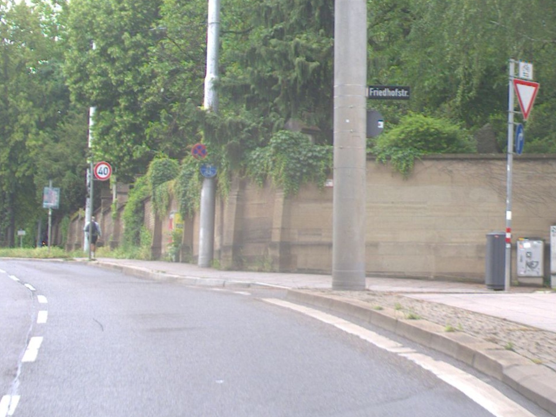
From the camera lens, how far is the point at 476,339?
52.8 feet

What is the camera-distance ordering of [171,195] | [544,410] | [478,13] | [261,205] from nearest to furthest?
[544,410], [478,13], [261,205], [171,195]

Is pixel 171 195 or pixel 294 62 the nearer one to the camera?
pixel 294 62

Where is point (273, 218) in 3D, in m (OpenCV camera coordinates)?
(-0.09, 0.22, 47.39)

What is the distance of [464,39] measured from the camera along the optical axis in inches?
1934

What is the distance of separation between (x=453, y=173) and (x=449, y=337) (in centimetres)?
2835

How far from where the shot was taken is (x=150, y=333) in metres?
18.9

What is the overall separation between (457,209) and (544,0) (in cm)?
524

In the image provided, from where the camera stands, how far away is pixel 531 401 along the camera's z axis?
12980 mm

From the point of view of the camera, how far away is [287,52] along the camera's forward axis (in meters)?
48.9

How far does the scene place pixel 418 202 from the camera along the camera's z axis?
45601mm

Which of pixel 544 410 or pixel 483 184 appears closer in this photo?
pixel 544 410

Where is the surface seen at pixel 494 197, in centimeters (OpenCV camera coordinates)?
(487, -25, 4509)

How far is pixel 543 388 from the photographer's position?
13.1 m

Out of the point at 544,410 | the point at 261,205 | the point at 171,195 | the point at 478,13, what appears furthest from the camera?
the point at 171,195

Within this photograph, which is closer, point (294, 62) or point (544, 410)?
point (544, 410)

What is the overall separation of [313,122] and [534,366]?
3270 centimetres

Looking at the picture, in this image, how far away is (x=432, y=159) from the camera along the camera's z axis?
1792 inches

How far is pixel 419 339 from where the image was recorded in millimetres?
17919

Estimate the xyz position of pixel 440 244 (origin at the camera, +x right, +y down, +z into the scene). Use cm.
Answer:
(367, 82, 4539)

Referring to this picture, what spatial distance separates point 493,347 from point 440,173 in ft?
99.3

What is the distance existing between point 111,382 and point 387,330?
209 inches

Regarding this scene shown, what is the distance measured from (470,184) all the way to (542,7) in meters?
4.50
